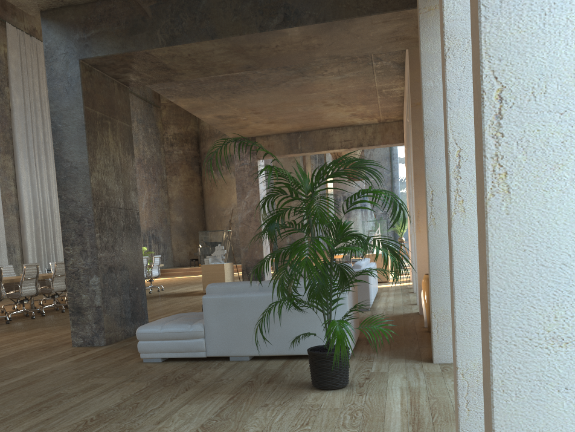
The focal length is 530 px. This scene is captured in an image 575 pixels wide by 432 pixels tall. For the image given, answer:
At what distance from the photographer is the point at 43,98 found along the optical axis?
19.1m

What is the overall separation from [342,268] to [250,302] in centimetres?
118

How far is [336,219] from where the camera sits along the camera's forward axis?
12.8 feet

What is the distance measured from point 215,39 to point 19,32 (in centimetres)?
1534

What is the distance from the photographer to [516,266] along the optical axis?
141 centimetres

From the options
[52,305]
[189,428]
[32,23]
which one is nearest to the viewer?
[189,428]

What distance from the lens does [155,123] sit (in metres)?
28.3

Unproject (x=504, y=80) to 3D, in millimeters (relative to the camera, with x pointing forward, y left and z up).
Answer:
(1437, -561, 345)

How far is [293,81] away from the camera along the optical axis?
9550mm

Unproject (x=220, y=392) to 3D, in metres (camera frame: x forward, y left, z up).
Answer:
(3.69, 0.49, -1.27)

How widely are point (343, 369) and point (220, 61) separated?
4.33 m

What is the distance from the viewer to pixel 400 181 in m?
42.9

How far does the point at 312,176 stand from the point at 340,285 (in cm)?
87

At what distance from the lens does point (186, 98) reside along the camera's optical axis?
1013cm

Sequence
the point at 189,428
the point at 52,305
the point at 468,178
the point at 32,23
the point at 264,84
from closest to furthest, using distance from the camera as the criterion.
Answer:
1. the point at 468,178
2. the point at 189,428
3. the point at 264,84
4. the point at 52,305
5. the point at 32,23

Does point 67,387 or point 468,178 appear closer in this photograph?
point 468,178

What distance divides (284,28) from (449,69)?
12.1 ft

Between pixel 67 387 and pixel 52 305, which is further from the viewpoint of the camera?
pixel 52 305

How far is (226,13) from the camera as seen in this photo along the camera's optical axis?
5936 millimetres

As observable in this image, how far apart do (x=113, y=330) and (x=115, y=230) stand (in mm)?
1236

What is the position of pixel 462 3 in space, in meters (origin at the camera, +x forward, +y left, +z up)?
(2.41, -0.75, 0.89)

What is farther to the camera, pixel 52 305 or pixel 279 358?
pixel 52 305

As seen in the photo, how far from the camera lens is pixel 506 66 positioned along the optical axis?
1439 mm
